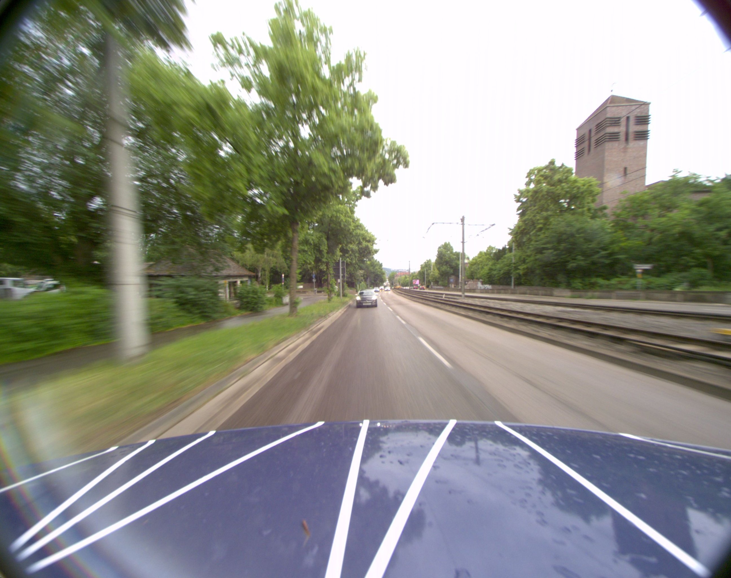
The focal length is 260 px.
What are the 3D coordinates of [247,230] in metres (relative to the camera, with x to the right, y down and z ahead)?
(-5.96, -3.06, 12.82)

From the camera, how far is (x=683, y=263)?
959 inches

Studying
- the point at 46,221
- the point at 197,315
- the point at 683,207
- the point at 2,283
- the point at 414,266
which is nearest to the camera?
the point at 197,315

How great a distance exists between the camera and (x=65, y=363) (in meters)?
6.13

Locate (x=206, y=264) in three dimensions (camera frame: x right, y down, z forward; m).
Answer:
(-10.38, -1.81, 16.64)

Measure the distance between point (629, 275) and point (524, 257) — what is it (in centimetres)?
1012

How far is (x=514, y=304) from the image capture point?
17862mm

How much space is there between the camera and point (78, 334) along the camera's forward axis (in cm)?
661

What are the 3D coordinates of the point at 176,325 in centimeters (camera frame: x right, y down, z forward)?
(-746, 130, 1005)

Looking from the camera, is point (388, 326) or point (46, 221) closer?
point (388, 326)

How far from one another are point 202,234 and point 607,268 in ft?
138

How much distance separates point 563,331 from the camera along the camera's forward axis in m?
8.92

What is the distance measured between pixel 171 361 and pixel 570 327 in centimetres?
1182

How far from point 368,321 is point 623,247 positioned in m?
28.5

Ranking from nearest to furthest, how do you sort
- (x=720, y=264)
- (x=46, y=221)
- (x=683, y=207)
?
(x=46, y=221)
(x=683, y=207)
(x=720, y=264)

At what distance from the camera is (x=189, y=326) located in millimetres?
10572

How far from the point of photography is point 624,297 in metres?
21.2

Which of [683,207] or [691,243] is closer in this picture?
[683,207]

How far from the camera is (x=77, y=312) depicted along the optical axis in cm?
648

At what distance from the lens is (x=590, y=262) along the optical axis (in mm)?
26333

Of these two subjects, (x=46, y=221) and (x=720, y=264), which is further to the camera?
(x=720, y=264)

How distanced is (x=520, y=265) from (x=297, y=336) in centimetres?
3746

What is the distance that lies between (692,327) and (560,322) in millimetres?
3727
